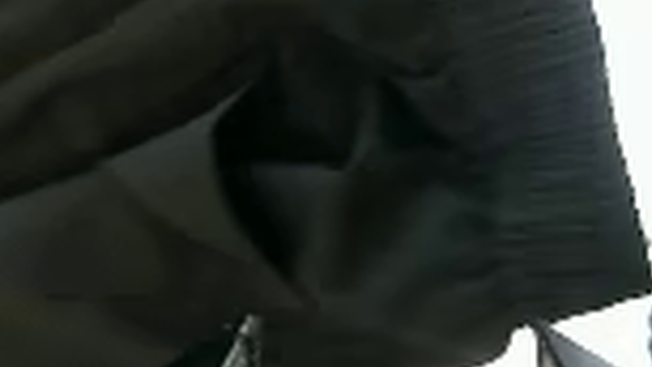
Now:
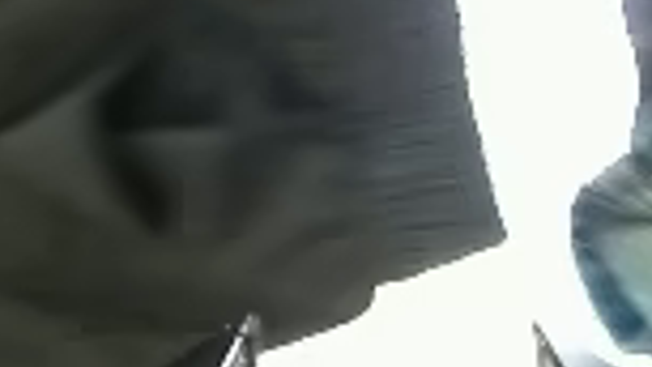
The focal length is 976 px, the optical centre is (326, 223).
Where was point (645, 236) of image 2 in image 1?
out of view
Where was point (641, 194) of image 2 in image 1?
out of view
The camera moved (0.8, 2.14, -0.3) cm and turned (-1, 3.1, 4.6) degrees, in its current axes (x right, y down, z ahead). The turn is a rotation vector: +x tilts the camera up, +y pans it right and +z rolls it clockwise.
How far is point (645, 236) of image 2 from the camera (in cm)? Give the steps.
Same point in image 1: out of view, so can't triangulate
Depth ≈ 27.6 cm
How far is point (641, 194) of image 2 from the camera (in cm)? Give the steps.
Same point in image 1: out of view, so can't triangulate
Depth ≈ 27.3 cm
